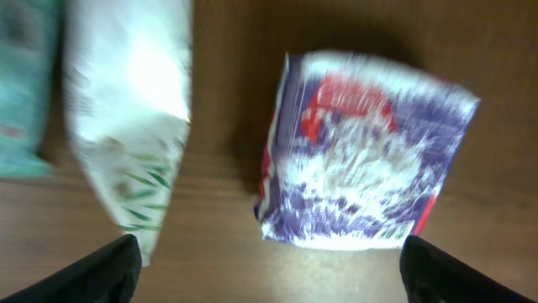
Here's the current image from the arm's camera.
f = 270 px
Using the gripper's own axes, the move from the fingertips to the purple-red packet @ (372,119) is 5.8cm right, 2.5cm up and 7.1cm forward.
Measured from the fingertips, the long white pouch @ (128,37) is 11.9cm away.
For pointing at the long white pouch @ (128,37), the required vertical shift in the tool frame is up.
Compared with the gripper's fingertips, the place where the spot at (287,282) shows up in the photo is lower.
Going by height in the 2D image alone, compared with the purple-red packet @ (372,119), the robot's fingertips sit lower.
